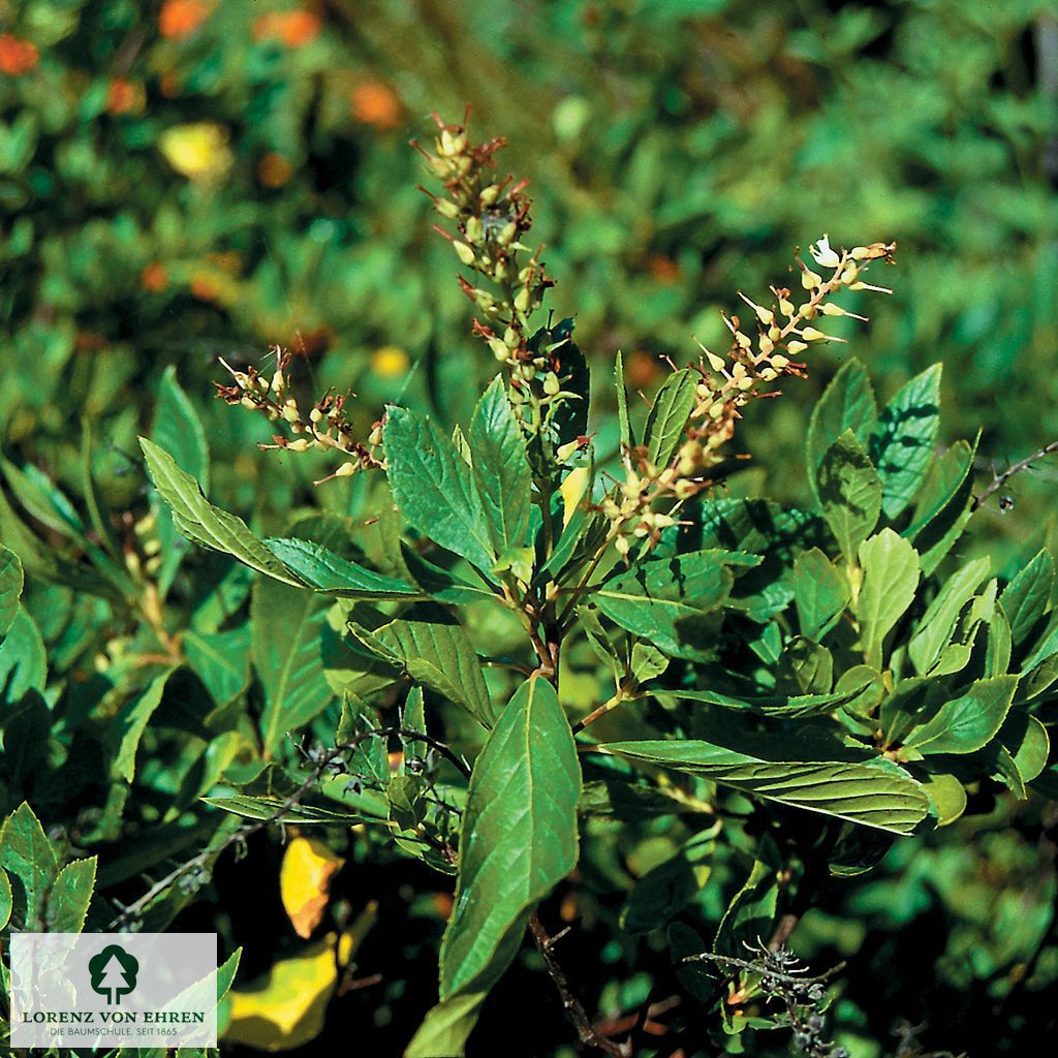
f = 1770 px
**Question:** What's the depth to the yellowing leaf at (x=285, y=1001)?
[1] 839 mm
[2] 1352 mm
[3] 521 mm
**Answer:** 3

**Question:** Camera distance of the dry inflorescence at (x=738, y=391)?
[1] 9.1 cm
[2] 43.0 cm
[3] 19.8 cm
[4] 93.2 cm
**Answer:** 2

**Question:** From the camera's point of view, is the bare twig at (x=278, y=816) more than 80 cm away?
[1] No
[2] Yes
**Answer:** 1

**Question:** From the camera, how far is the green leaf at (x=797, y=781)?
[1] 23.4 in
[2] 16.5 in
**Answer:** 2

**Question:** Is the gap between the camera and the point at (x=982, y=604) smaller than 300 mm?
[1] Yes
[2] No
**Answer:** 2

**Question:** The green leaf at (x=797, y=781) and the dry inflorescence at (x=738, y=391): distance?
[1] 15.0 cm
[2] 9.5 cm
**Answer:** 2

